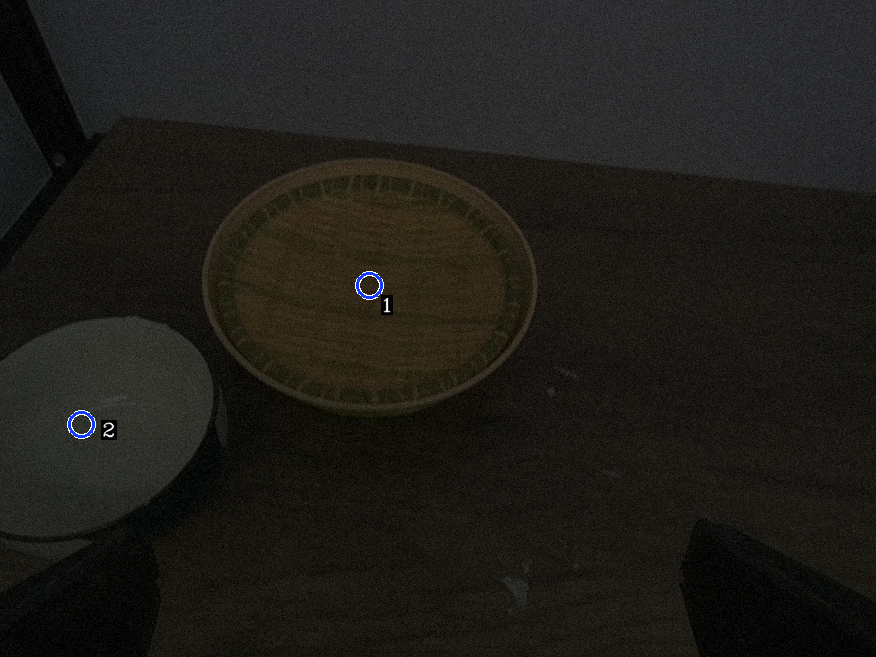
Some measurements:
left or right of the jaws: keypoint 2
left
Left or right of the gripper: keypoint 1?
left
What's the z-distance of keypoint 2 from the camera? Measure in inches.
~11.7 in
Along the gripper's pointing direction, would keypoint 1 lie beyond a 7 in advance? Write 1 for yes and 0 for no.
1
